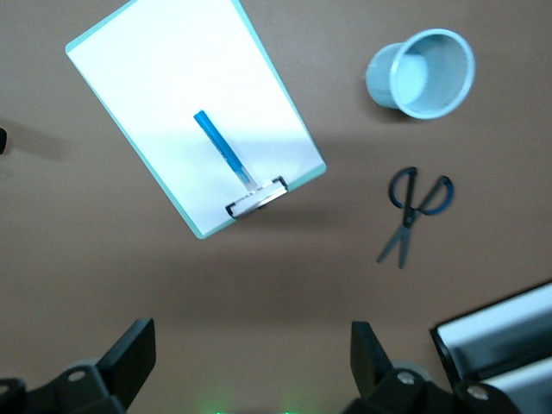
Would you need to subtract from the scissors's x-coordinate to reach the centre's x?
yes
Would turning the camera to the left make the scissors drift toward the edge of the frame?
yes
